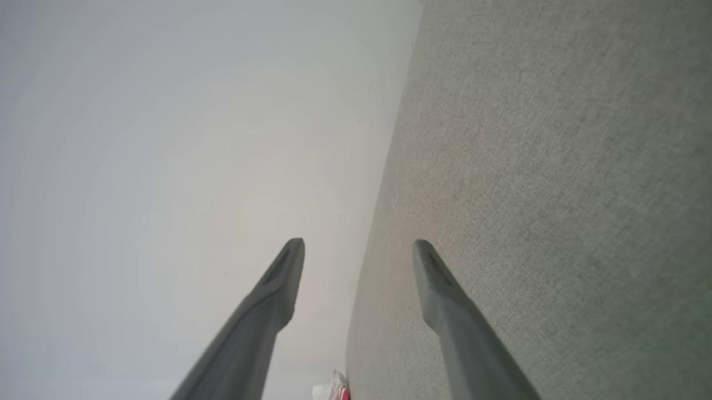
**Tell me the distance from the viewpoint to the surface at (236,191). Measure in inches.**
23.4 in

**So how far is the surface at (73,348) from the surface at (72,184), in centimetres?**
43.3 cm

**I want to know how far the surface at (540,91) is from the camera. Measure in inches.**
5.3 in

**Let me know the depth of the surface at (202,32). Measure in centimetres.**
44.6 cm

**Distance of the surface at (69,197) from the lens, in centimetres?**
52.0 cm

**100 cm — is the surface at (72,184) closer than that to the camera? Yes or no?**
Yes

